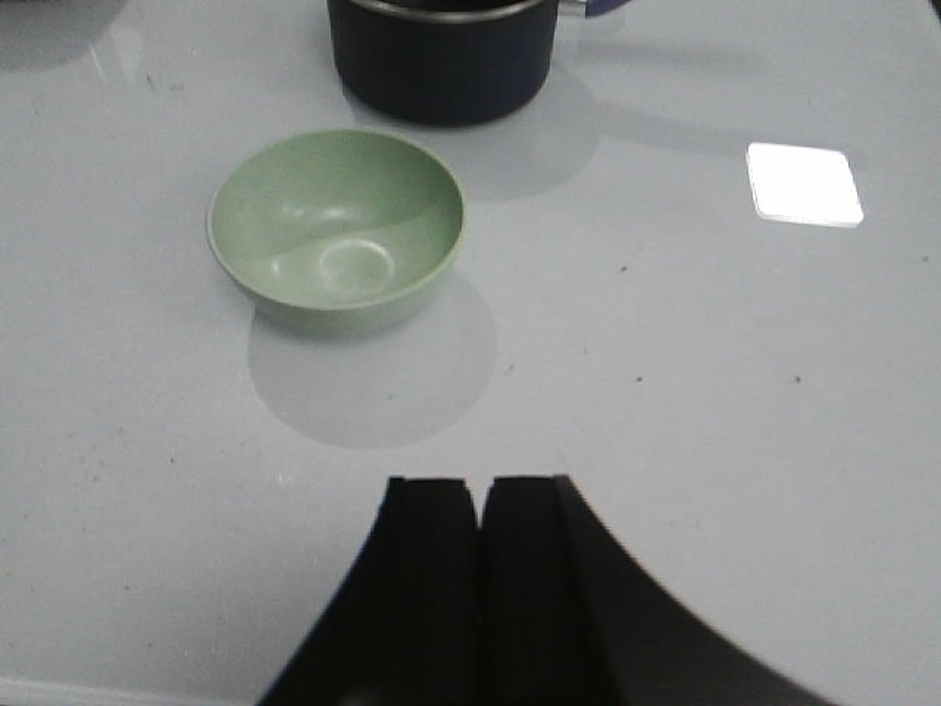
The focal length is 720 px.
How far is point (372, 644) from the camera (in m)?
0.075
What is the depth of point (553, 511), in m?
0.103
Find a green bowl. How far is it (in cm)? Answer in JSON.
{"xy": [338, 224], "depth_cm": 45.5}
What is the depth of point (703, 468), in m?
0.367
